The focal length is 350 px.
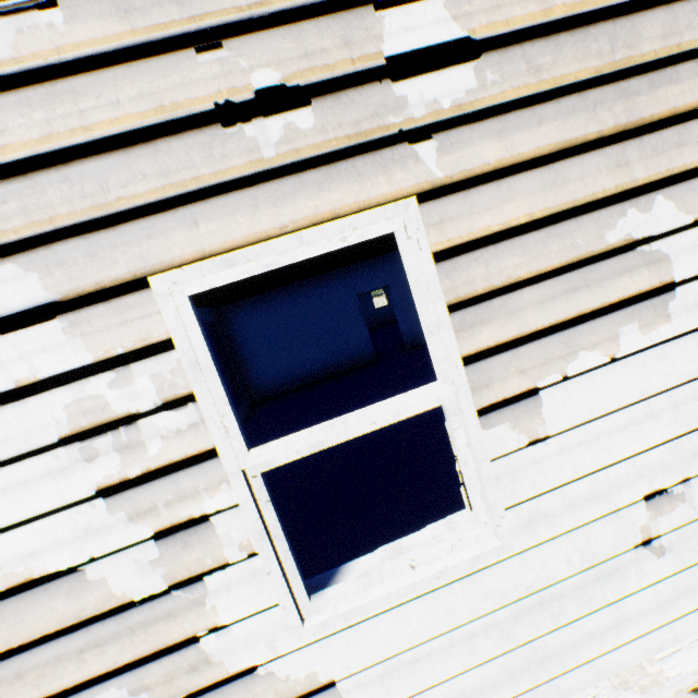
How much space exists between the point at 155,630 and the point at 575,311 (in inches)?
86.0

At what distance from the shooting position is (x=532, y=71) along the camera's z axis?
4.55ft

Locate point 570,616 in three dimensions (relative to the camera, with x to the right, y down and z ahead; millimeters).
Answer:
(1068, 1288, 1679)

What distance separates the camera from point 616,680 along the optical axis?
5.67ft

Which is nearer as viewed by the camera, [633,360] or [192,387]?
[192,387]

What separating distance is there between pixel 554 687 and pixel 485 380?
1596 mm

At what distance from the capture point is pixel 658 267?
61.2 inches

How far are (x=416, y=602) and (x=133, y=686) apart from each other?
3.92 ft

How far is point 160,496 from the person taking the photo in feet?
4.41

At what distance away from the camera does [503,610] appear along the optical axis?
1.62 meters

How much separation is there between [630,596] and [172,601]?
213 cm

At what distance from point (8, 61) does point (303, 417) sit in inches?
288

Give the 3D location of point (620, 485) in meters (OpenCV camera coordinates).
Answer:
(1.28, 0.64, 1.64)

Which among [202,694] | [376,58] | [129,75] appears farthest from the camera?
[202,694]

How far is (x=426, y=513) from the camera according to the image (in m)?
3.49

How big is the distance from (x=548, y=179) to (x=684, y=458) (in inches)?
58.3

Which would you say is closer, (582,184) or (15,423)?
(15,423)

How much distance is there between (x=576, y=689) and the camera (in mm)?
1728

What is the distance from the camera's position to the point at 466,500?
349 centimetres

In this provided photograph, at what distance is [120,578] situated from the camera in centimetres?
135

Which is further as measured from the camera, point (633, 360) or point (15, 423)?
point (633, 360)

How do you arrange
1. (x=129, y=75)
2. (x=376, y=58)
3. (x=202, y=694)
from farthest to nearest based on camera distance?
(x=202, y=694) > (x=376, y=58) > (x=129, y=75)

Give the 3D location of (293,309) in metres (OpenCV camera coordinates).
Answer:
(-1.76, -1.27, 11.16)
